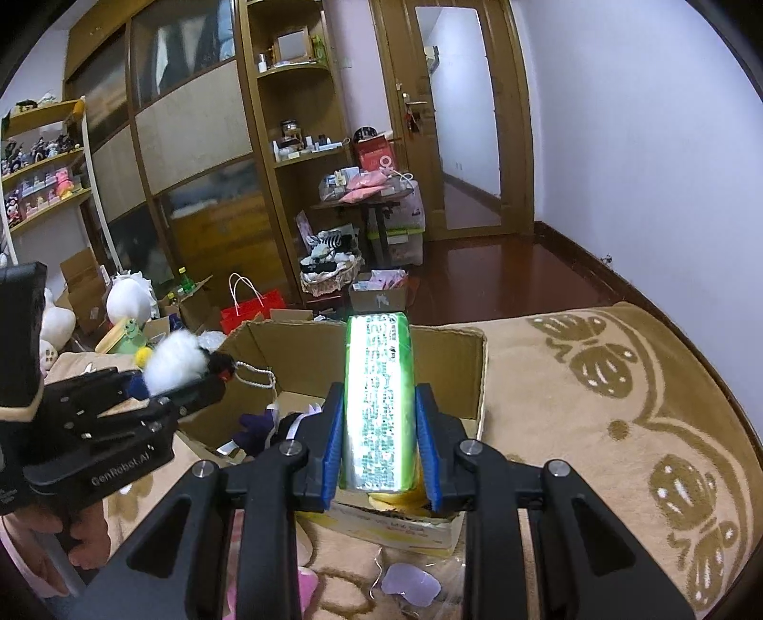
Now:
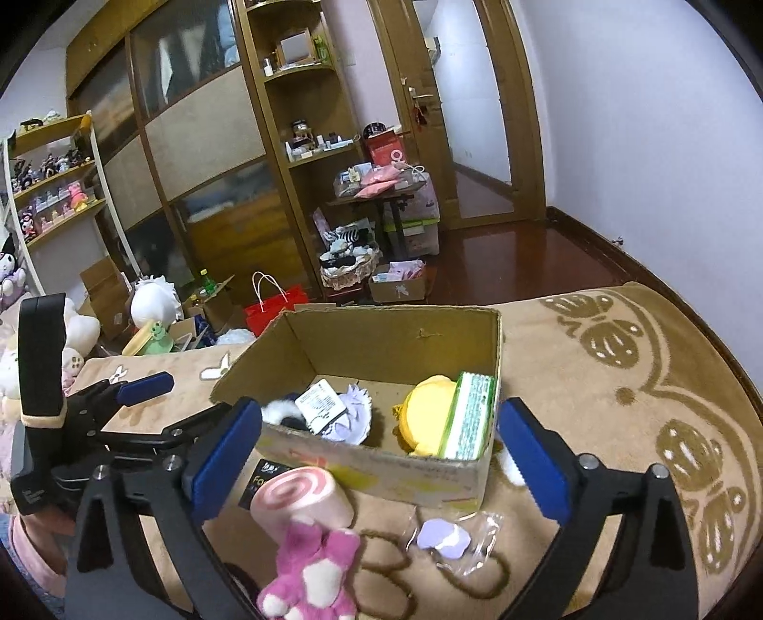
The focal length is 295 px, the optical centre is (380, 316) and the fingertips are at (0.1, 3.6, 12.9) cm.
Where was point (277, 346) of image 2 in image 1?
[239, 359]
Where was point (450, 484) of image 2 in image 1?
[418, 537]
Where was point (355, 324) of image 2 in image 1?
[323, 339]
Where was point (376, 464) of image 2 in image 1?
[333, 511]
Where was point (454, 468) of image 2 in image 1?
[421, 527]
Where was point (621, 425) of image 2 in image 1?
[613, 461]
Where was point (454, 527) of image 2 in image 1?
[423, 574]
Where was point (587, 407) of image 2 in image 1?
[575, 441]
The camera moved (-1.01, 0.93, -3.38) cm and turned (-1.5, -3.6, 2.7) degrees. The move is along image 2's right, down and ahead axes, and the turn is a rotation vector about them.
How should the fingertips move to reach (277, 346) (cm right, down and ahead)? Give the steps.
Match in image 1: (239, 359)
Lens distortion: too large to triangulate
Depth by eye ≈ 32.8 cm
Right of the camera ≈ -12.0 cm
Down from the camera ≈ 3.5 cm
From the fingertips = (right, down, depth) - fingertips = (-12.0, 3.5, 32.8) - (0.1, 3.6, 12.9) = (-12.1, -0.1, 19.9) cm
Between the fingers? no
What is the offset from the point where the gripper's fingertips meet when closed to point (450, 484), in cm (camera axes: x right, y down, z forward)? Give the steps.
Match in image 1: (418, 537)
Lens distortion: too large to triangulate
Depth by eye ≈ 16.4 cm
Right of the camera ≈ 4.5 cm
Down from the camera ≈ 10.8 cm
From the fingertips = (right, down, depth) - fingertips = (4.5, 10.8, 16.4) - (0.1, 3.6, 12.9) = (4.4, 7.2, 3.5) cm
Between the fingers? no
